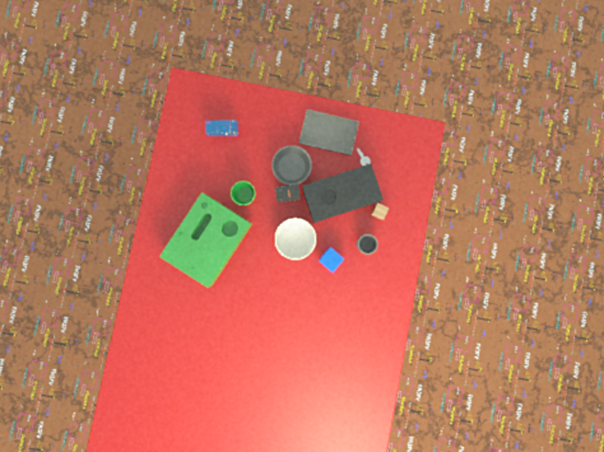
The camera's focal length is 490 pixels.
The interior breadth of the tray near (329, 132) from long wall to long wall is 8.0 centimetres.
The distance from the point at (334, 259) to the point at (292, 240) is 11.2 centimetres.
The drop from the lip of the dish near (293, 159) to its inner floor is 2.8 centimetres.
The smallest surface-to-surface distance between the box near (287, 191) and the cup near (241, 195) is 4.7 centimetres.
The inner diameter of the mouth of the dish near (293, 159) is 8.5 centimetres.
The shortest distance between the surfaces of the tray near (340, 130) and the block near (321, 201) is 3.8 centimetres.
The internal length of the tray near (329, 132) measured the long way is 12.4 centimetres.
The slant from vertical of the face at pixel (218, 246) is 90 degrees.
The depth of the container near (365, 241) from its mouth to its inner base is 4.2 centimetres.
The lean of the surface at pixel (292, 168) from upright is 90 degrees.
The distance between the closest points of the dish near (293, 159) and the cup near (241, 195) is 5.5 centimetres.
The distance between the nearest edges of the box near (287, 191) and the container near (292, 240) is 4.5 centimetres.
